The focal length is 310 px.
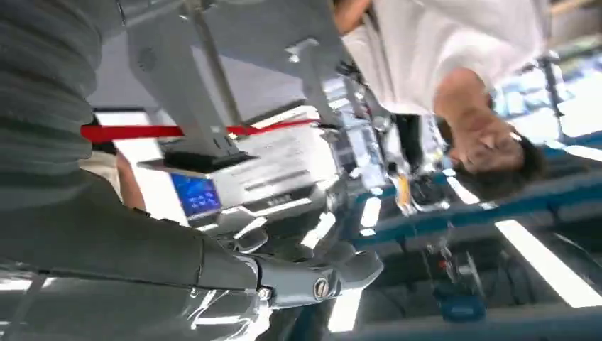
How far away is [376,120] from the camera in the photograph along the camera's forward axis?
66.86 inches
